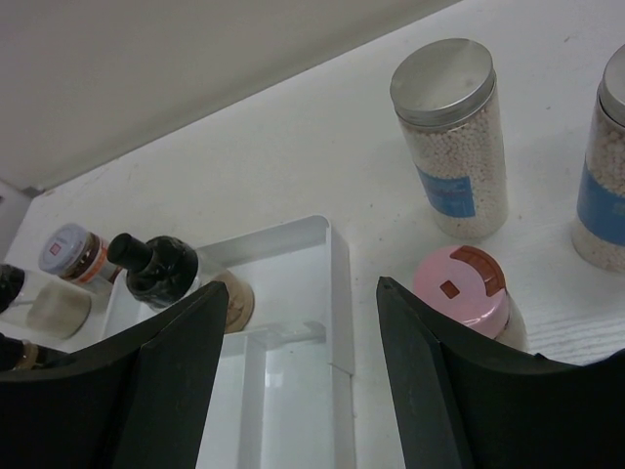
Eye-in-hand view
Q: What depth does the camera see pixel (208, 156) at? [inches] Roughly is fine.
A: 22
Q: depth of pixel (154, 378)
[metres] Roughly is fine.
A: 0.08
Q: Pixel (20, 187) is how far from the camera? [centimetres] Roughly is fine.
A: 81
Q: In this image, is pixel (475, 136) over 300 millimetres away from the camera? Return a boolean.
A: False
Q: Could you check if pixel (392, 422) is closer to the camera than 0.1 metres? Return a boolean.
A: False
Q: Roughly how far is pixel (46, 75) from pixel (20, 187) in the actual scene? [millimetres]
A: 341
